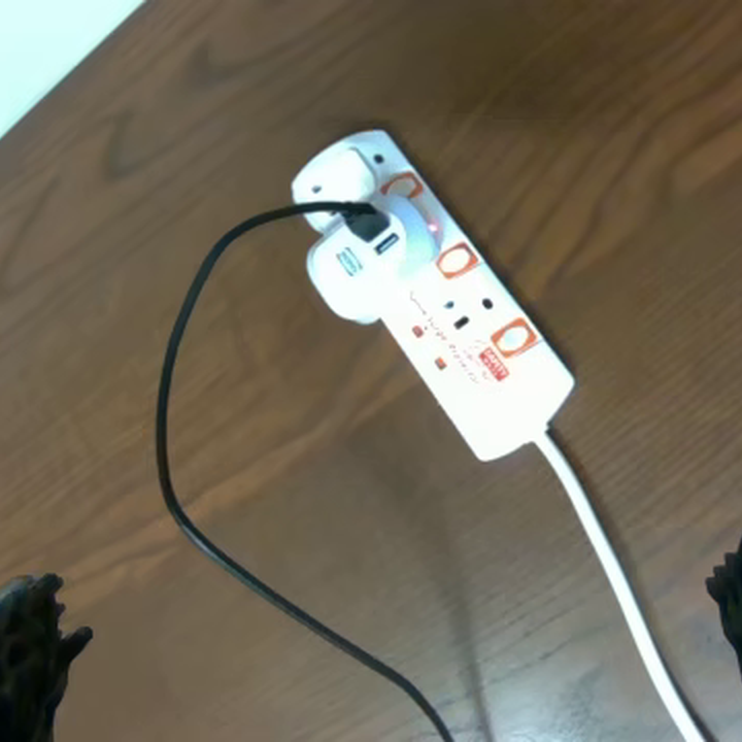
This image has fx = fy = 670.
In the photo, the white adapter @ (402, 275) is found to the right of the gripper.
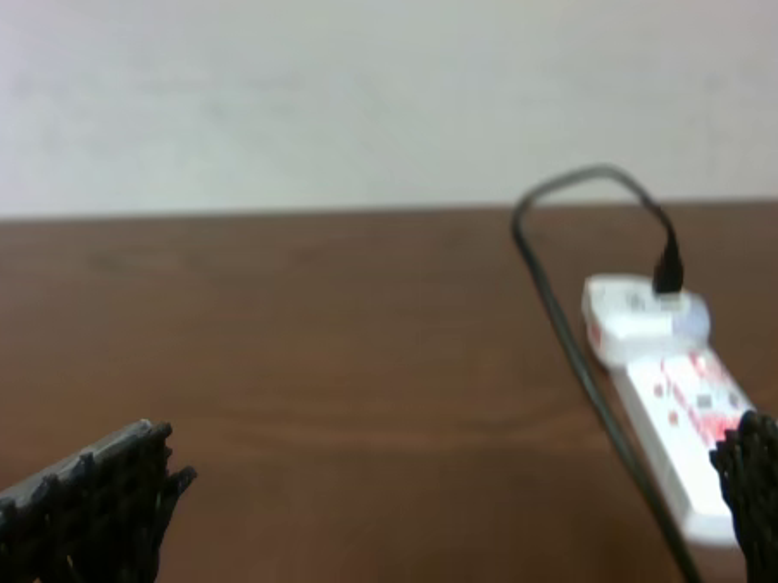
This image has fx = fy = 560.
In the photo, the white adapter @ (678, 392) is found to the right of the gripper.
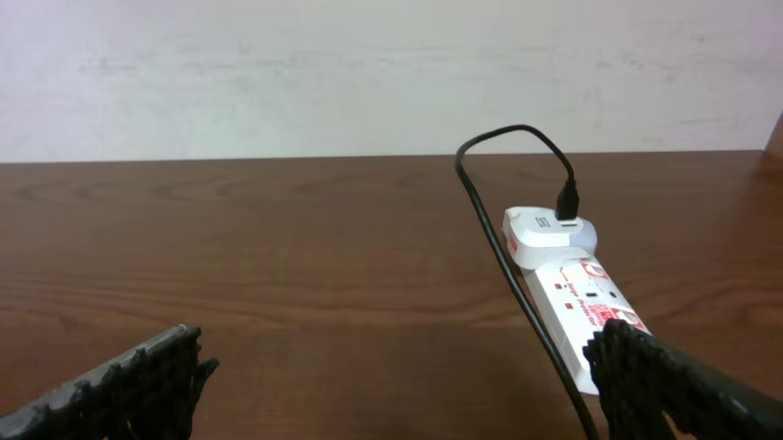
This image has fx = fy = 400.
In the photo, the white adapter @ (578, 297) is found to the right of the gripper.
